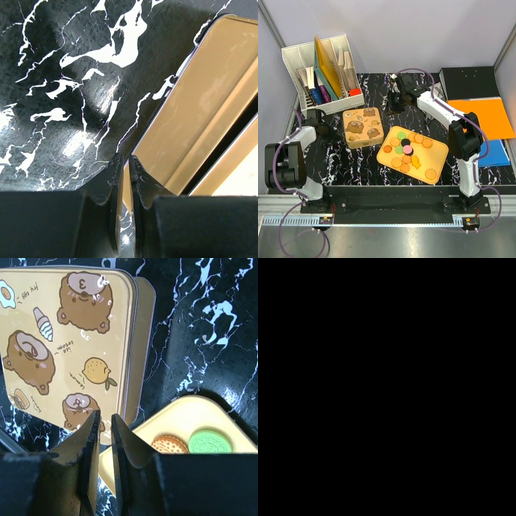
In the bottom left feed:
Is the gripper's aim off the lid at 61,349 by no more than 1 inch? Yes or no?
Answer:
no
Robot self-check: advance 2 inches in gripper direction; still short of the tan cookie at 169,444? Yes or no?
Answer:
no
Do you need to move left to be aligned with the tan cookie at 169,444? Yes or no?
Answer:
no
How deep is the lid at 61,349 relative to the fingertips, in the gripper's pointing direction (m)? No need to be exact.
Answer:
In the gripper's forward direction, the gap from the tips to the lid at 61,349 measures 0.10 metres.
